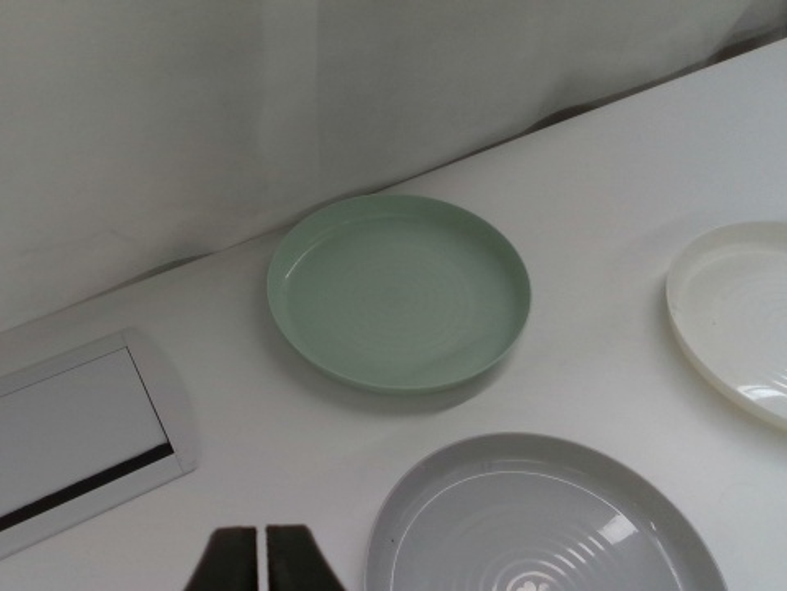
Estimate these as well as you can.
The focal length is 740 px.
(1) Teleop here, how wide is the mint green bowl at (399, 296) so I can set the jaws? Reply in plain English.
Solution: My estimate is 19.0 cm.
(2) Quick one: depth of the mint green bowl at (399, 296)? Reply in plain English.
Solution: 54.8 cm or so.
